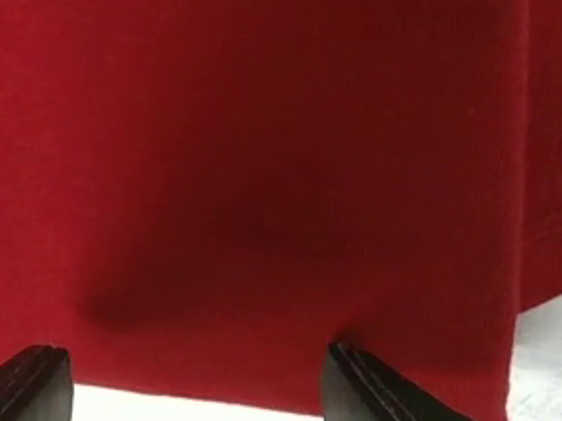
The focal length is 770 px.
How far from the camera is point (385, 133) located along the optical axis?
0.442ft

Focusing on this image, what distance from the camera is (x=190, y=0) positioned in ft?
0.416

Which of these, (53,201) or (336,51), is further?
(53,201)

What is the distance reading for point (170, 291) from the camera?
0.162m

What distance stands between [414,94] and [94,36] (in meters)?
0.056

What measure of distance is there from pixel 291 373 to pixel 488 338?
0.139 feet

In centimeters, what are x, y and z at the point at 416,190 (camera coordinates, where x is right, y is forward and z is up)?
(2.4, 14.0, 0.3)

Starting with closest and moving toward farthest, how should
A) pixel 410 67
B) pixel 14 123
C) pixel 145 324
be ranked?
pixel 410 67, pixel 14 123, pixel 145 324

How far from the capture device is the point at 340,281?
0.505 feet

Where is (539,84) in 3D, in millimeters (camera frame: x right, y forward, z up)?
(42, 132, 20)

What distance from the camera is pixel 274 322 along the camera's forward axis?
16.2cm

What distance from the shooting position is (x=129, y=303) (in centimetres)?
16.5

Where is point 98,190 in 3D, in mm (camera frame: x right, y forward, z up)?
(-36, 151, 4)

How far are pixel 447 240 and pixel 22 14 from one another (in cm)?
8.7

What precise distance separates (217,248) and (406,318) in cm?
4.0

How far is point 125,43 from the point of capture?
0.133m

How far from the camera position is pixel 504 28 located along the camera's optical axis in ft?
0.401

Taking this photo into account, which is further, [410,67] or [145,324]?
[145,324]

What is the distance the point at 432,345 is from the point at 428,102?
0.053 metres

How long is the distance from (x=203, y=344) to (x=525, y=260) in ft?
0.226

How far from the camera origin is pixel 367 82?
0.427 ft

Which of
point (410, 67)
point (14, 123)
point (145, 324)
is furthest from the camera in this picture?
point (145, 324)
